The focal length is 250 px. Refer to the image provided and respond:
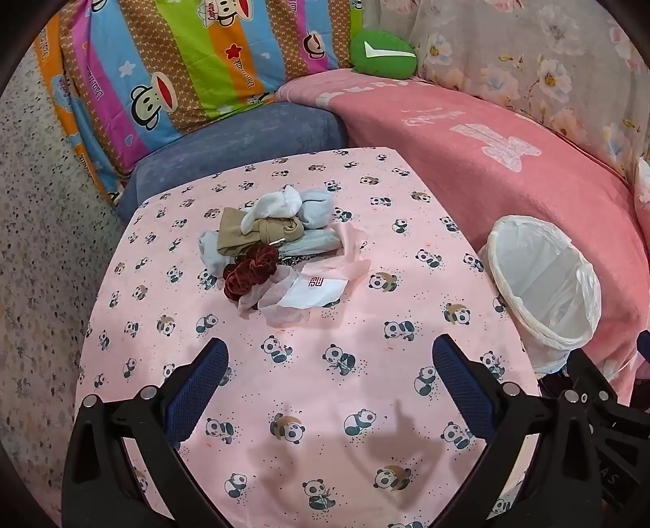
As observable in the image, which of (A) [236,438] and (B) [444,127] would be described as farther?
(B) [444,127]

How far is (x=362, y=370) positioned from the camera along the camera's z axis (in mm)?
241

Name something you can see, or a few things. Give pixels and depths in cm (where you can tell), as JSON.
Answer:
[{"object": "dark red scrunchie", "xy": [248, 272], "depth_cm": 26.2}, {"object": "green cushion", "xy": [382, 54], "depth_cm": 88.6}, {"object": "panda-print table cloth", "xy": [325, 389], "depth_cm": 23.1}, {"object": "white-lined bin", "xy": [545, 285], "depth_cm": 37.3}, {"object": "striped cartoon quilt", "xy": [183, 65]}]

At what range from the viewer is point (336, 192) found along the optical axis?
0.427 meters

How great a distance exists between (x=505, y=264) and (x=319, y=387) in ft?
1.433

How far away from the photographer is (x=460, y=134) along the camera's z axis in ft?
1.599

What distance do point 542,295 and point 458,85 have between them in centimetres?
106.1

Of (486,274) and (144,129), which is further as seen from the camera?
(144,129)

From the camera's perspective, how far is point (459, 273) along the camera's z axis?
11.95 inches

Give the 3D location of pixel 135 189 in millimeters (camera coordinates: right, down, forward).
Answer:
(-713, -280, 673)

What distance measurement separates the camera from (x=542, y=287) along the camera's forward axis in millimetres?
380

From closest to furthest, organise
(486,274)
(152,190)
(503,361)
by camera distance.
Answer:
(503,361) → (486,274) → (152,190)

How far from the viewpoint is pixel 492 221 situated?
1.510ft

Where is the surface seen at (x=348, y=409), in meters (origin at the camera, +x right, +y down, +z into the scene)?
(0.017, 0.140, 0.217)

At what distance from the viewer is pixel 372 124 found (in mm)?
630

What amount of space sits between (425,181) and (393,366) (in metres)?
0.500

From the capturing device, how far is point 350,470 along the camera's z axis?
17.6 cm

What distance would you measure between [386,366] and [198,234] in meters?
0.361
